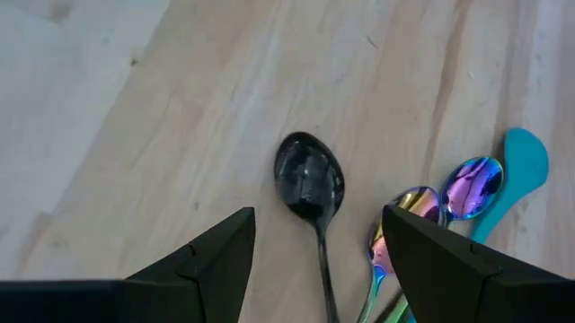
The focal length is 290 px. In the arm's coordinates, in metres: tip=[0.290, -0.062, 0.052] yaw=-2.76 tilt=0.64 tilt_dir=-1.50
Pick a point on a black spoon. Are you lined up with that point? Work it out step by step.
Black spoon: pixel (309, 179)
Going straight down, the gripper lands at: (283, 224)
Gap right in the image ≈ 0.010 m
Gap up in the image ≈ 0.023 m
Image right, in the arm's axes = (cos(yaw), sin(yaw)) = (cos(-2.76), sin(-2.76)) = (-0.928, -0.372)
Image up, in the arm's axes = (-sin(yaw), cos(yaw)) = (0.372, -0.928)
Move = gap right × image right + gap up × image up = 0.010 × (-0.928, -0.372) + 0.023 × (0.372, -0.928) = (-0.001, -0.025) m
New position = tip + move = (0.290, -0.062) + (-0.001, -0.025) = (0.289, -0.087) m
Distance to move = √((-0.001)² + (-0.025)²) = 0.025 m
Lined up (within 0.02 m)? 0.025 ≥ 0.02, so no
